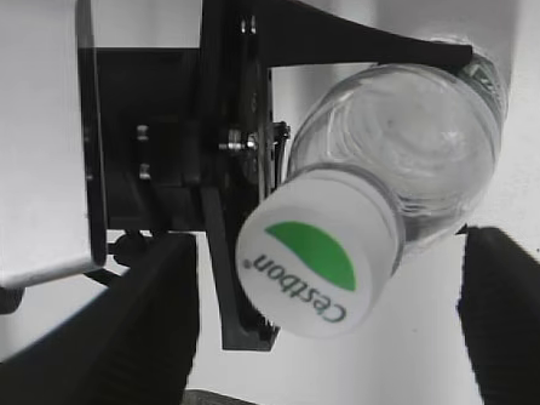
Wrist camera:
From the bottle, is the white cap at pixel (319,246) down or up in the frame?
down

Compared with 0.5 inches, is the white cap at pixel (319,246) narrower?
no

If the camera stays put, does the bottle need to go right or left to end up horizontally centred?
left

